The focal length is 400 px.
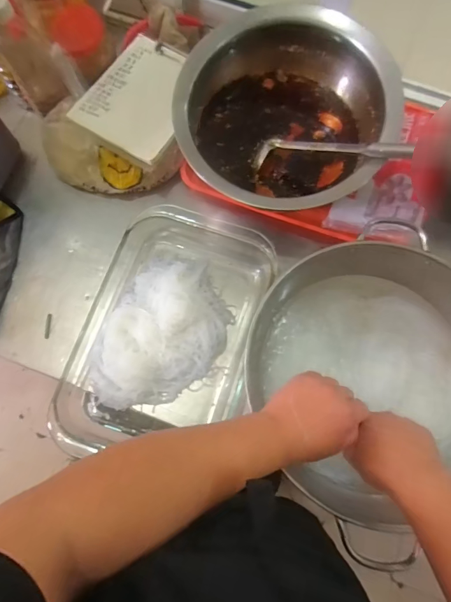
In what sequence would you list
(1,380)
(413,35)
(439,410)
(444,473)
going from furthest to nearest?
(413,35), (1,380), (439,410), (444,473)

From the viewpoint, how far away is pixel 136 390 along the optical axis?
1.890 feet

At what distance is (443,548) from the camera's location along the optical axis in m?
0.350

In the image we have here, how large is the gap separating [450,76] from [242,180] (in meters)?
2.350

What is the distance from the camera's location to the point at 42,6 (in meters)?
0.637

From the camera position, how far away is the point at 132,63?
654 millimetres

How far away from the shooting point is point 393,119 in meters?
0.539

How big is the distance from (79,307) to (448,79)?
2.575 metres

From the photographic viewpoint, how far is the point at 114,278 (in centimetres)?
61.2

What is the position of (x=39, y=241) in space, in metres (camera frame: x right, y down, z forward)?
(-0.312, -0.099, 0.664)

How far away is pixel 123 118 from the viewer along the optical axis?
0.624m

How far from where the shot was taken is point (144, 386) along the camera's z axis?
1.899ft

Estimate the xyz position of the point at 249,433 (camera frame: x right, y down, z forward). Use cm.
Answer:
(2.3, 12.9, 38.8)

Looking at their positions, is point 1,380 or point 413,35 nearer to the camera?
point 1,380

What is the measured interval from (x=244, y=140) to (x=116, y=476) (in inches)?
20.60

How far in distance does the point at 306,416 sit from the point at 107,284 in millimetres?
354

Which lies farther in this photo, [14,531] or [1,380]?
[1,380]

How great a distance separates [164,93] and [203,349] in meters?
0.414

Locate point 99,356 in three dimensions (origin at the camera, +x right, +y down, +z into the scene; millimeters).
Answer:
(-190, 83, 596)

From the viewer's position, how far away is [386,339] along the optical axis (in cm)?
60.4

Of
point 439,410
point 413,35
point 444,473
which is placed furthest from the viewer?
point 413,35

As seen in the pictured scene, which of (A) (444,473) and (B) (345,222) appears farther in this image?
(B) (345,222)

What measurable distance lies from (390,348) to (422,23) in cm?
249.3
